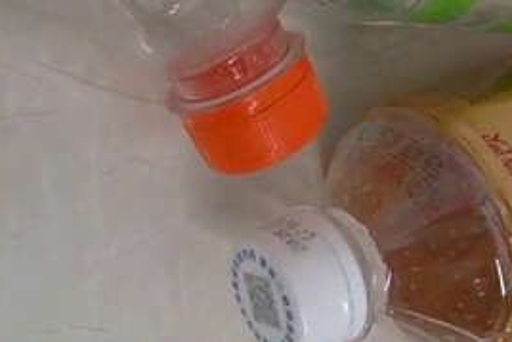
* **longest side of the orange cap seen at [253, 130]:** 28mm.
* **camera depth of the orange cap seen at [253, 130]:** 151mm.
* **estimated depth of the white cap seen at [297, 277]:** 153mm.
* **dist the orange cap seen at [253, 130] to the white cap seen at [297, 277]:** 31mm.
